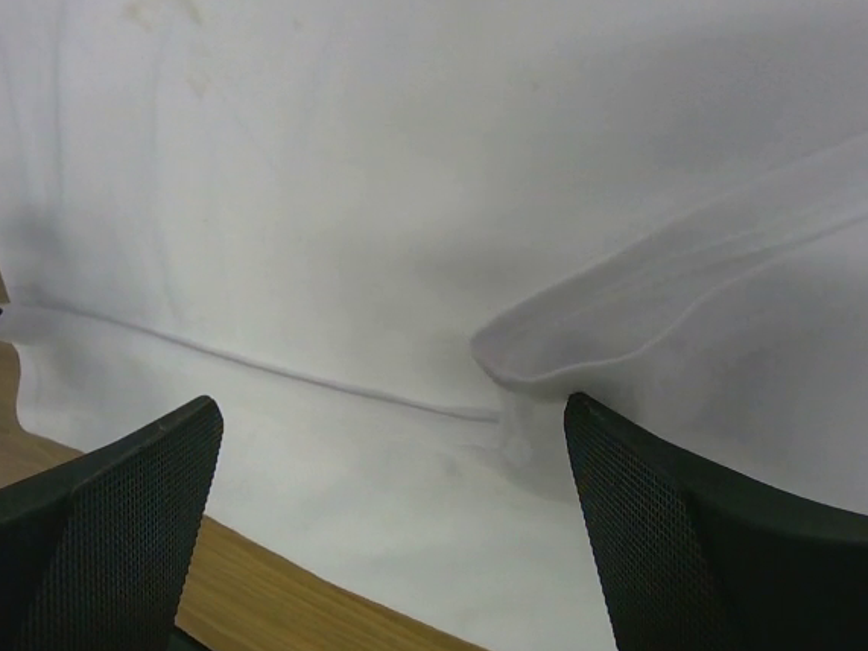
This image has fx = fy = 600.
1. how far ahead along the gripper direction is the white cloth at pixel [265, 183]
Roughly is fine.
10 centimetres
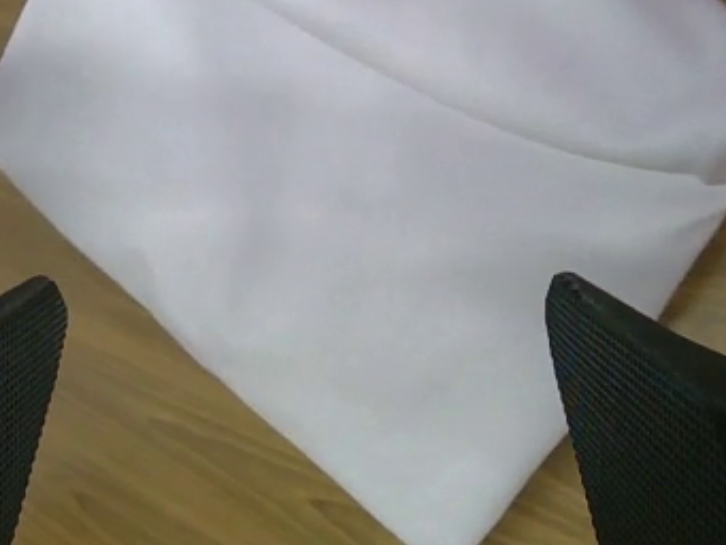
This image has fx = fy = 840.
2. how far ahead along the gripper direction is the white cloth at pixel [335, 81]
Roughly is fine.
11 centimetres
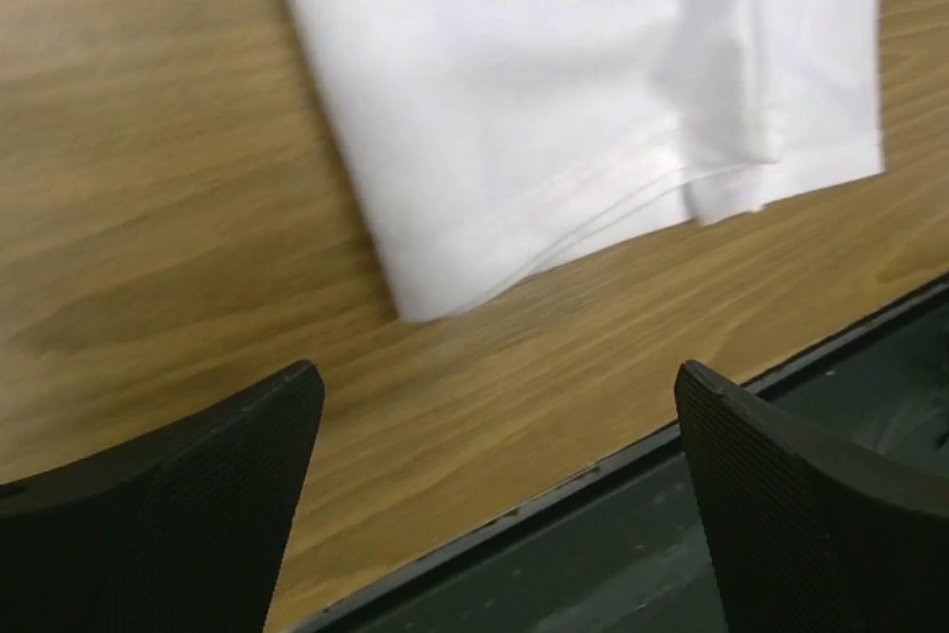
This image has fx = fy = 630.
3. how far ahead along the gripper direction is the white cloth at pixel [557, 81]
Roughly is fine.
9 centimetres
